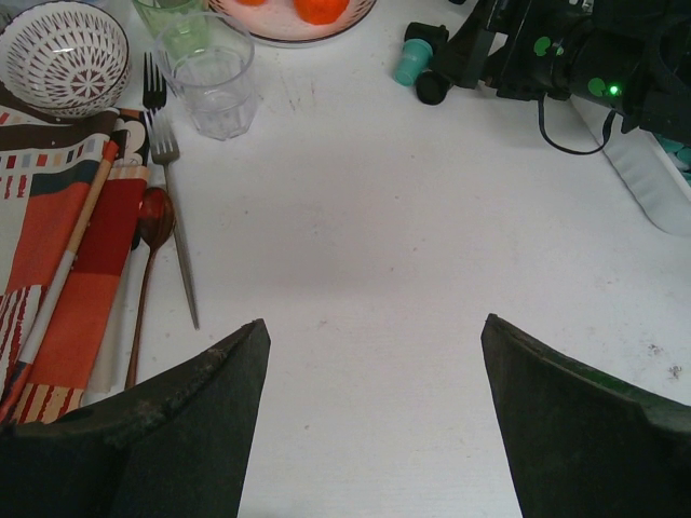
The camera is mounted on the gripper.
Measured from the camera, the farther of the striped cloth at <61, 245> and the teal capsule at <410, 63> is the teal capsule.
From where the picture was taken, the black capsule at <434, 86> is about 0.453 m away.
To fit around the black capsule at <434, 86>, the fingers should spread 0.035 m.
